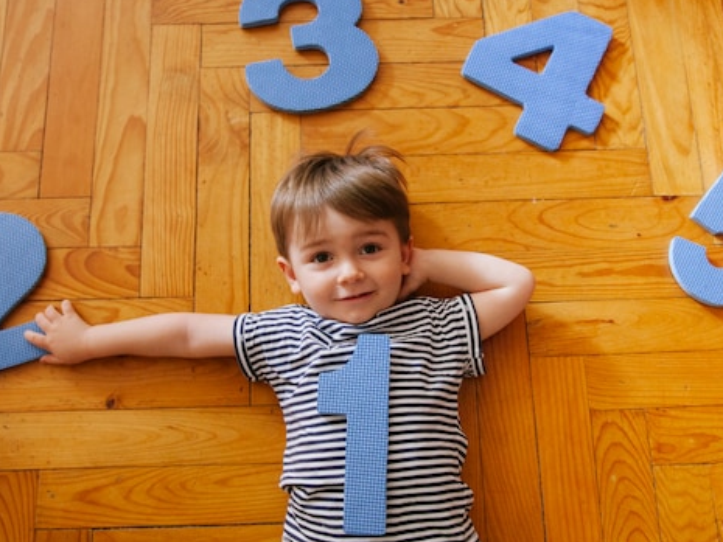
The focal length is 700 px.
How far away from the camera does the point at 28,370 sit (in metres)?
1.01

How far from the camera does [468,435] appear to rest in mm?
1008

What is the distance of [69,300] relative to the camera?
1044 millimetres

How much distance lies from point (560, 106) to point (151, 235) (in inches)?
27.1

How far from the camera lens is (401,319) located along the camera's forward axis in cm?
95

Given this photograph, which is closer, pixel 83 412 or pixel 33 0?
pixel 83 412

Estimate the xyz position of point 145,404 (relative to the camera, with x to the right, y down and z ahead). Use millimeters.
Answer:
(-313, 193, 1007)

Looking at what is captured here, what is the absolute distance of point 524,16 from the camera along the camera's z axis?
48.2 inches

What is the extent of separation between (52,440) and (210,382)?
237 millimetres

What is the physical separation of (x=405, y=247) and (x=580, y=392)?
34 cm

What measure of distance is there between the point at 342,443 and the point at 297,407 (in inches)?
3.2

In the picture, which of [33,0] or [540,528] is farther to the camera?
[33,0]

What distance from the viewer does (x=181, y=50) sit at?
3.85 ft

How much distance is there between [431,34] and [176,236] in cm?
55

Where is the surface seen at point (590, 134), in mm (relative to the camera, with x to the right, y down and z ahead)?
(369, -222, 1150)

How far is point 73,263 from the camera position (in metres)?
1.06

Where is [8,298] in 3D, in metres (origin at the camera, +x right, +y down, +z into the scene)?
(-0.52, 0.04, 1.02)

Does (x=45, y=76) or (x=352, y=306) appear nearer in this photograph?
(x=352, y=306)

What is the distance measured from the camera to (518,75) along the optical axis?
3.83 ft

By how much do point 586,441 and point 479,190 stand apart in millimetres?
408

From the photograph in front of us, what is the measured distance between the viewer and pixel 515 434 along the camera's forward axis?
1012 mm
